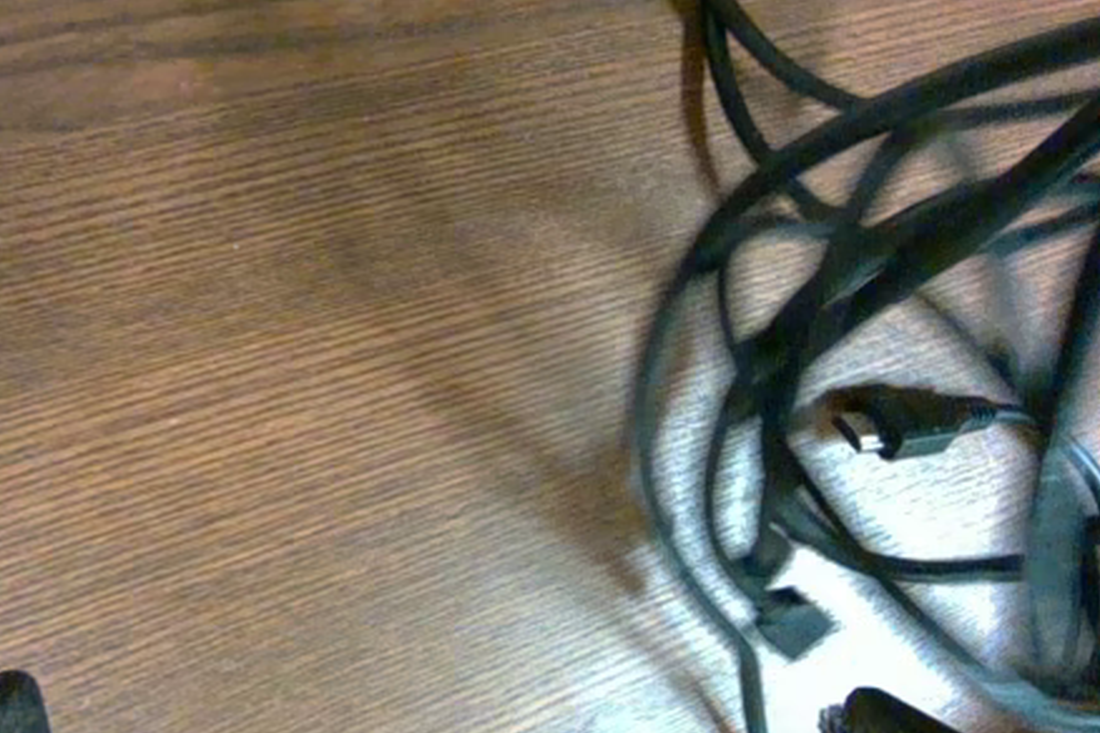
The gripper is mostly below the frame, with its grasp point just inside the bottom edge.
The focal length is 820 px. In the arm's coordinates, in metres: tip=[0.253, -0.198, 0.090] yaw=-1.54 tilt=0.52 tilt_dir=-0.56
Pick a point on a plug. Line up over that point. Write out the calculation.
Plug: pixel (897, 422)
Going straight down, the gripper lands at: (318, 565)
Gap right in the image: about 0.163 m
Gap up in the image: about 0.035 m
Image right, in the arm's axes = (cos(yaw), sin(yaw)) = (cos(-1.54), sin(-1.54)) = (0.031, -1.000)
Image up, in the arm's axes = (-sin(yaw), cos(yaw)) = (1.000, 0.031)
Move = gap right * image right + gap up * image up = 0.163 * (0.031, -1.000) + 0.035 * (1.000, 0.031) = (0.040, -0.162) m
Target = tip + move = (0.253, -0.198) + (0.040, -0.162) = (0.293, -0.360) m
Length of the move = sqrt(0.040^2 + (-0.162)^2) = 0.167 m
Lined up before moving (within 0.02 m)? 0.167 >= 0.02, so no
